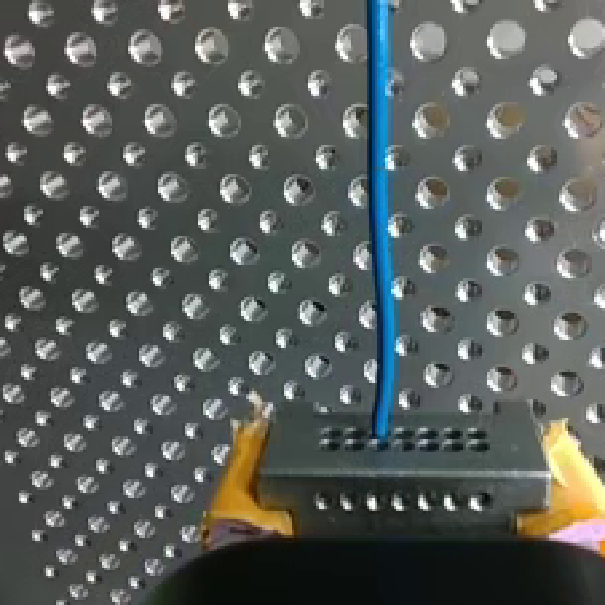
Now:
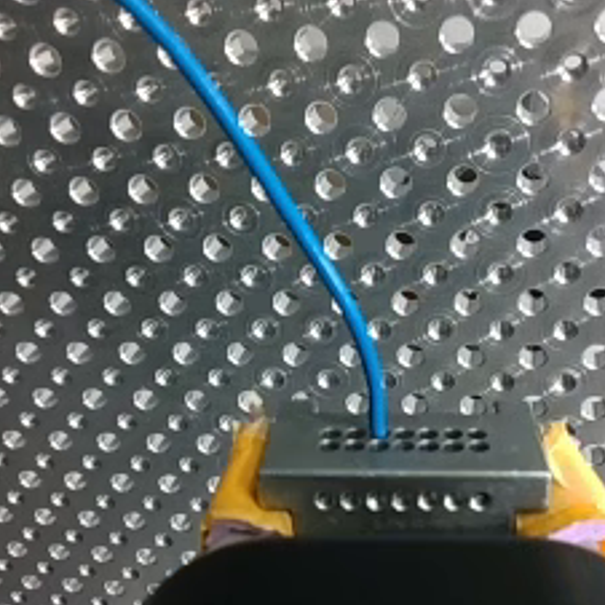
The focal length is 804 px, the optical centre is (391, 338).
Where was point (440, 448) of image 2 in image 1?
on the gripper
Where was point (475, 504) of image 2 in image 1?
moved
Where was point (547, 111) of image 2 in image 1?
out of view
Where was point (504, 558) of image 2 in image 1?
on the gripper
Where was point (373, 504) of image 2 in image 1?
moved
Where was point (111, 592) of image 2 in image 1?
out of view
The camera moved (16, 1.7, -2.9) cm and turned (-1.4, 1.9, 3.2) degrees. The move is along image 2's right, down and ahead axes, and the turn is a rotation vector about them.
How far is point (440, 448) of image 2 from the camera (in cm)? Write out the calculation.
Match in image 1: it moves with the camera, so can't triangulate
Estimated depth ≈ 11.8 cm
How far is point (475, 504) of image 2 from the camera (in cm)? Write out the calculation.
Match in image 1: it moved, so can't triangulate
Estimated depth ≈ 11.4 cm
